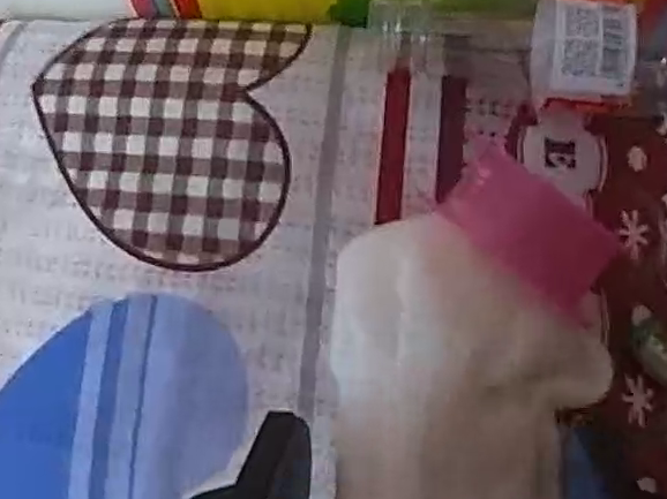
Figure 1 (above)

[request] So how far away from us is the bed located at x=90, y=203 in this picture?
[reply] 15.0 centimeters
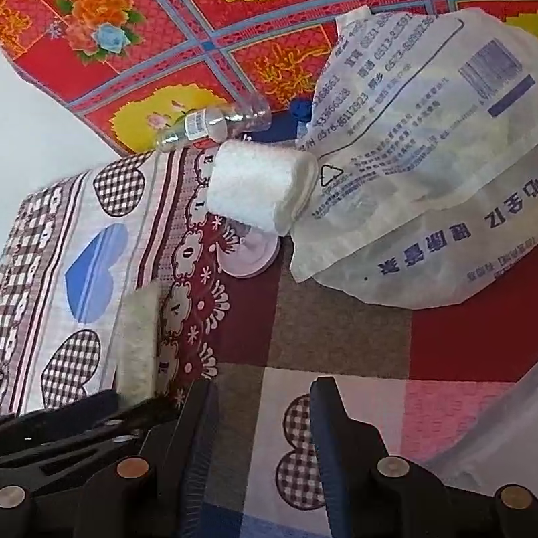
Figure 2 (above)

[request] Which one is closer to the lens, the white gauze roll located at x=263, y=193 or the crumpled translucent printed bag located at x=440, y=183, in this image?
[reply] the crumpled translucent printed bag
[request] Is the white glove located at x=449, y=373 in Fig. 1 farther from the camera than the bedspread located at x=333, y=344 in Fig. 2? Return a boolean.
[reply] false
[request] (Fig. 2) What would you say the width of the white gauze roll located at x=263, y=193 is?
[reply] 4.9 centimeters
